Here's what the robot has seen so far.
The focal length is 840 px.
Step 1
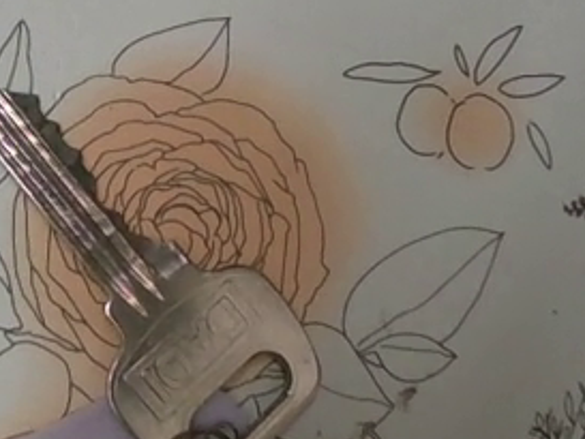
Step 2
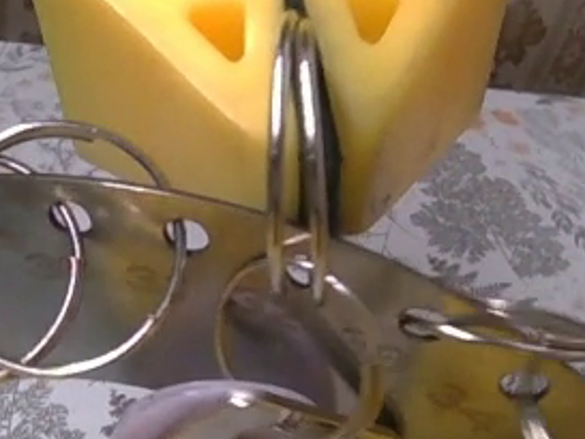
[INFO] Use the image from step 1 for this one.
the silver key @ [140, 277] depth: 0.10 meters
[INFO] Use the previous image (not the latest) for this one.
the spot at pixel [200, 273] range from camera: 0.10 meters
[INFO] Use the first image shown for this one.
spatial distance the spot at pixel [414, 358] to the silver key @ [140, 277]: 0.04 meters
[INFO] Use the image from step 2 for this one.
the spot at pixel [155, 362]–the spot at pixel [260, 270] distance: 0.02 meters
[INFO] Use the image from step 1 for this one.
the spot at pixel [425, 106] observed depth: 0.11 meters
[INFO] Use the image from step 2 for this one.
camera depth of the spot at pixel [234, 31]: 0.07 meters
